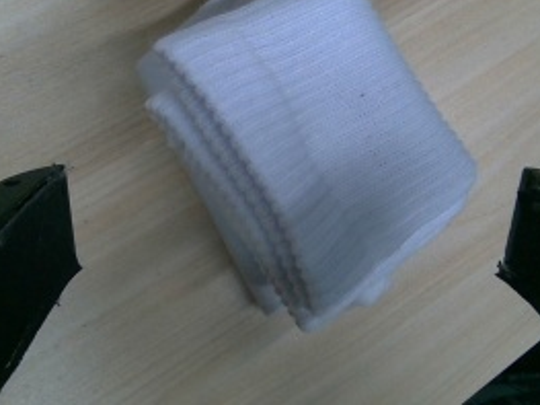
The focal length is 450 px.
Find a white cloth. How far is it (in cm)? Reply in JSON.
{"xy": [317, 142], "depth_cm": 10.7}
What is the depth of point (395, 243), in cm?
11.2
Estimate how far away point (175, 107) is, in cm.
10.6
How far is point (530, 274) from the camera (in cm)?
8.4
